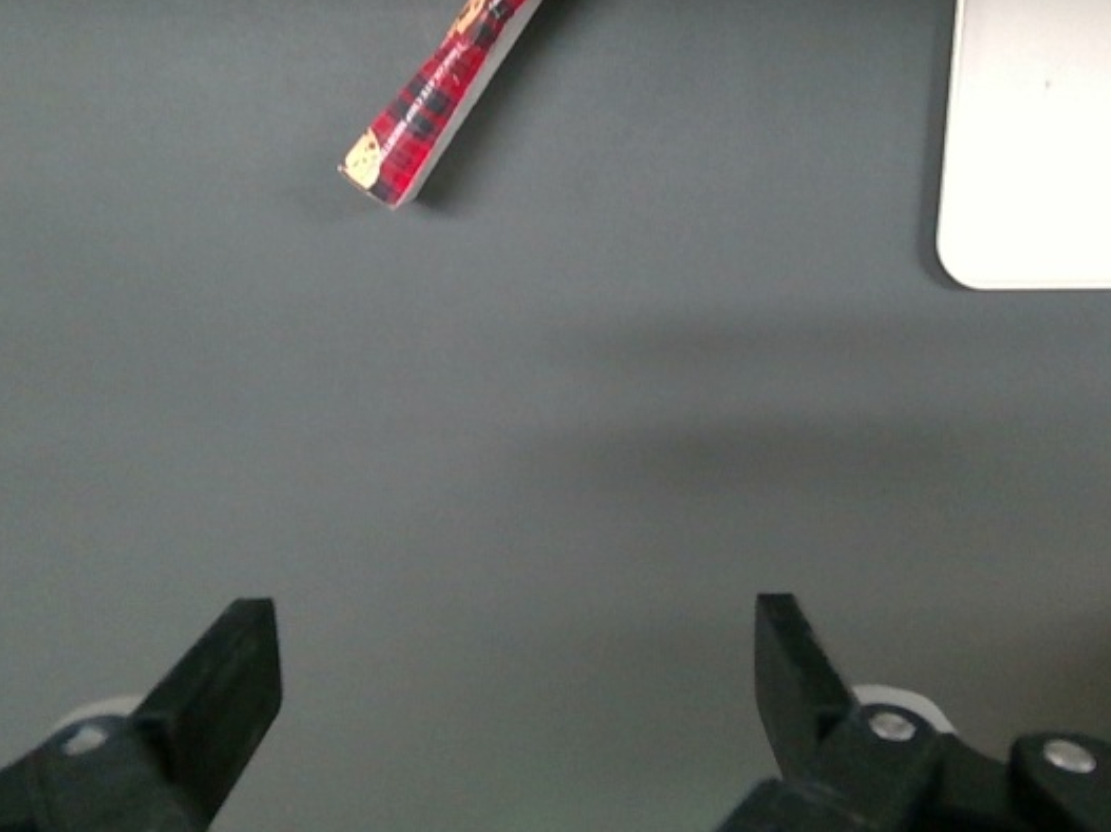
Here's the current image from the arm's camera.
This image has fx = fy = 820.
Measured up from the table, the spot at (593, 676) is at 0 cm.
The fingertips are 42 cm off the table.
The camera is 56 cm above the table.
